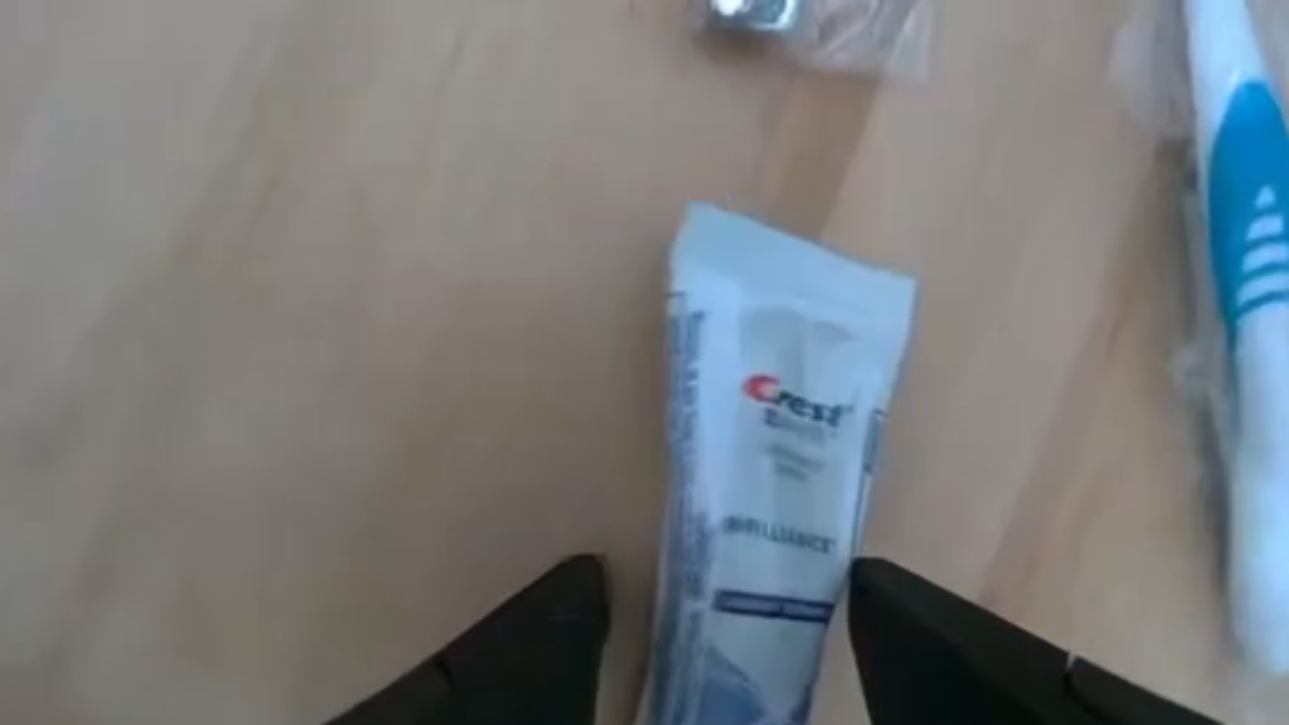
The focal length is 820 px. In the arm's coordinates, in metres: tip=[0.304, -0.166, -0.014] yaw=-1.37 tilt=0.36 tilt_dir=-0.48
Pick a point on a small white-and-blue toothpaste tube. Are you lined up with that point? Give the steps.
Small white-and-blue toothpaste tube: pixel (761, 628)
Going straight down, the gripper lands at: (728, 600)
Error right in the picture ≈ -0.003 m
Error up in the picture ≈ 0.003 m
Picture right, in the arm's axes = (cos(yaw), sin(yaw)) = (cos(-1.37), sin(-1.37)) = (0.199, -0.980)
Picture up, in the arm's axes = (-sin(yaw), cos(yaw)) = (0.980, 0.199)
Move = error right * picture right + error up * picture up = -0.003 * (0.199, -0.980) + 0.003 * (0.980, 0.199) = (0.002, 0.004) m
Target = tip + move = (0.304, -0.166) + (0.002, 0.004) = (0.306, -0.162) m
Distance to move = sqrt(0.002^2 + 0.004^2) = 0.004 m
Lined up (within 0.02 m)? 0.004 < 0.02, so yes
